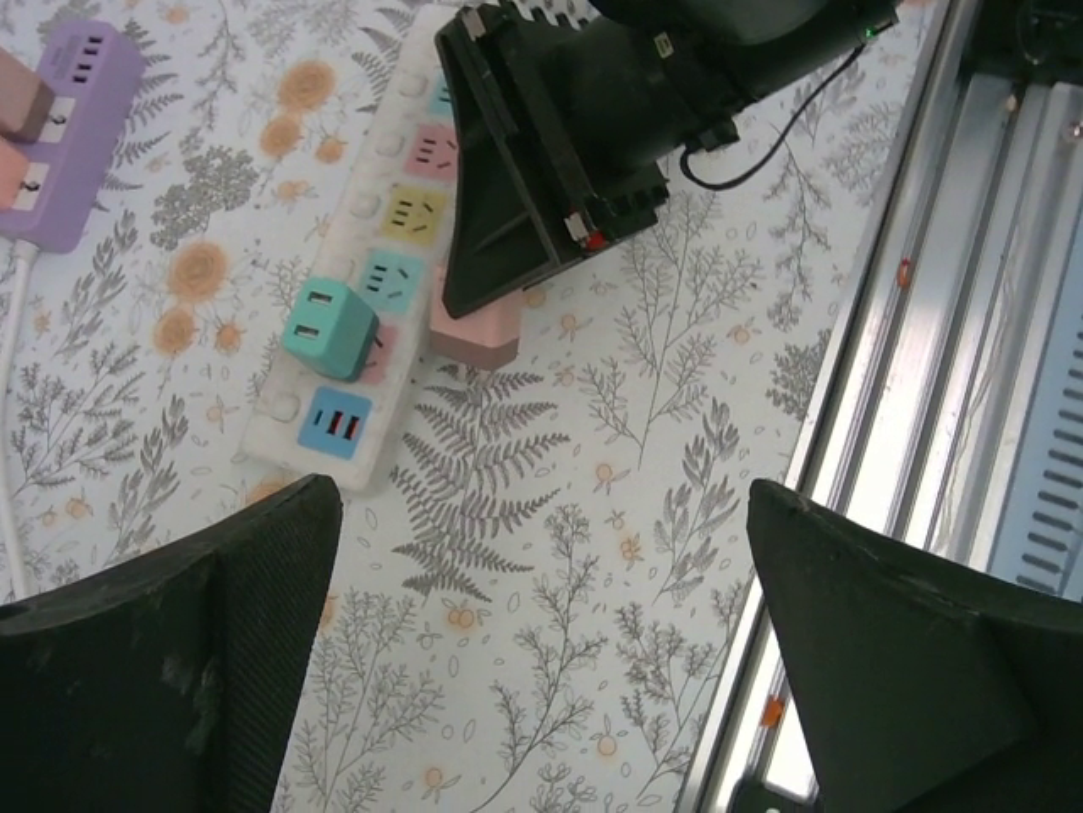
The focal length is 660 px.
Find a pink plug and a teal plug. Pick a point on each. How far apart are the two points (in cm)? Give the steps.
Pink plug: pixel (479, 339), depth ≈ 32.2 cm
Teal plug: pixel (332, 326), depth ≈ 31.8 cm
Offset in the image plane ≈ 7.1 cm
Depth offset = 32.2 − 31.8 = 0.4 cm
Straight-line distance = √(offset in the image plane² + depth offset²) = √(7.1² + 0.4²) = 7.1 cm
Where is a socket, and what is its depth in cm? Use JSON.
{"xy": [92, 66], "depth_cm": 44.3}
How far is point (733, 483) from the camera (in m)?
0.348
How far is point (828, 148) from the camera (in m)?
0.386
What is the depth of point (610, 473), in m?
0.358
